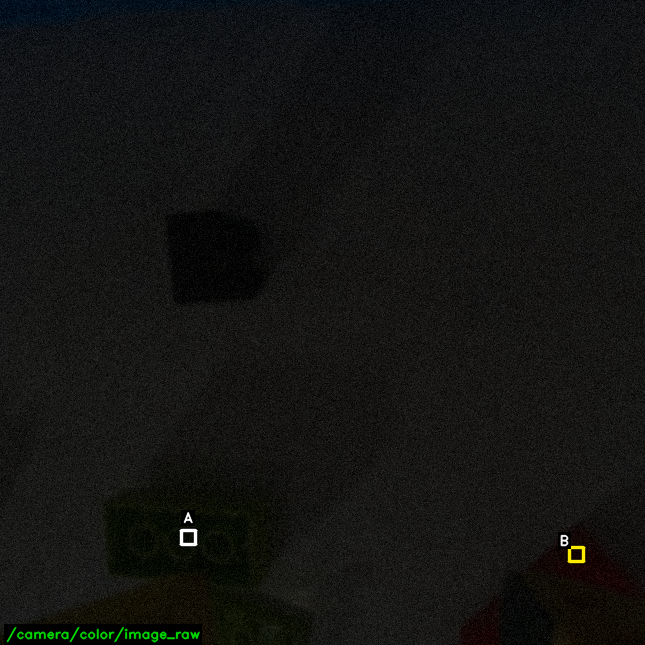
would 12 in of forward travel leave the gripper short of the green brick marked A No
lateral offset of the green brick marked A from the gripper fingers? 2.6 in to the left
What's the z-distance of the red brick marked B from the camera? ~8.3 in
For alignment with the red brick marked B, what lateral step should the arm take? 3.1 in to the right
